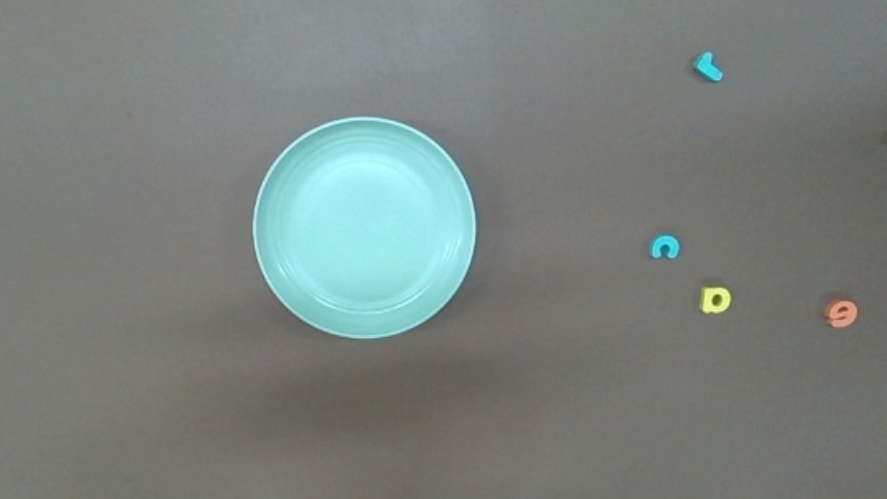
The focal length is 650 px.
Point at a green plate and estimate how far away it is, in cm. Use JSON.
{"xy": [364, 208], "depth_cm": 58.6}
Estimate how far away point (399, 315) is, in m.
0.597
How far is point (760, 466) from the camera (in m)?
0.643
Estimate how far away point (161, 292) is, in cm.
61.2
